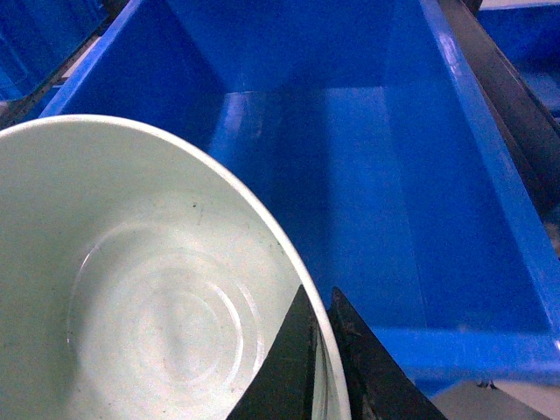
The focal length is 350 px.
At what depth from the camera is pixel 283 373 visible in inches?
2.62

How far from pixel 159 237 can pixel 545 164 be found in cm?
47.4

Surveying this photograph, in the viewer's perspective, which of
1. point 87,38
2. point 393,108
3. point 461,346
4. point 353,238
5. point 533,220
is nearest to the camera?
point 461,346

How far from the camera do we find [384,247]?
15.14 inches

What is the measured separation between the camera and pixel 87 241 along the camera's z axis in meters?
0.120

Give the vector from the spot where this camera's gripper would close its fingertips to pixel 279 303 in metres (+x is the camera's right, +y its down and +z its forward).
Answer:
(-0.011, 0.003, 0.003)

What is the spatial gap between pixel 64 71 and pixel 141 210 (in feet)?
2.738

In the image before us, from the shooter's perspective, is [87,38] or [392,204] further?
[87,38]

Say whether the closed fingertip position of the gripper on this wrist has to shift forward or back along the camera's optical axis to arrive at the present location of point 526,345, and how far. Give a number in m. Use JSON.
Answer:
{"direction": "forward", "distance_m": 0.058}

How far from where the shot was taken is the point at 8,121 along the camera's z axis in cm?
65.7

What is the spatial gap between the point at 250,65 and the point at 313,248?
33.0cm

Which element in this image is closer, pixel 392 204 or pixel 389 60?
pixel 392 204

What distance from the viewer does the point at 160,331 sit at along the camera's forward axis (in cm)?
11.6

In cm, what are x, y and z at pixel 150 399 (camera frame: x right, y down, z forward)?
(-4.5, 6.0, 11.3)

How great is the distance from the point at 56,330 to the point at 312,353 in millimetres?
98

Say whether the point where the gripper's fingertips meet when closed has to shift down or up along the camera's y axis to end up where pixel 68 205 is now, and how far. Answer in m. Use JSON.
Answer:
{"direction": "up", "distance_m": 0.027}

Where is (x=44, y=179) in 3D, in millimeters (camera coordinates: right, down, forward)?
(-69, -11, 98)

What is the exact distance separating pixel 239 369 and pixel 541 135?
1.622 feet

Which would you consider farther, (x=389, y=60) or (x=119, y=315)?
(x=389, y=60)

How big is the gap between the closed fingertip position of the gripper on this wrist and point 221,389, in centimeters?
4.4

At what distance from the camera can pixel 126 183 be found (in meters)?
0.105

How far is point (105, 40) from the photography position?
1.216ft

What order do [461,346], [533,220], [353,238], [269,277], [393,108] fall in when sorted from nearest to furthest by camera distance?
[269,277] → [461,346] → [533,220] → [353,238] → [393,108]

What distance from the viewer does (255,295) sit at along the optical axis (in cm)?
11.0

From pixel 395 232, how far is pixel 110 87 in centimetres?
34.2

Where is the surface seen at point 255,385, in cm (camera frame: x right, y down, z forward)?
(-0.6, 3.1, 6.4)

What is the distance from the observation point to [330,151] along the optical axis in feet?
1.596
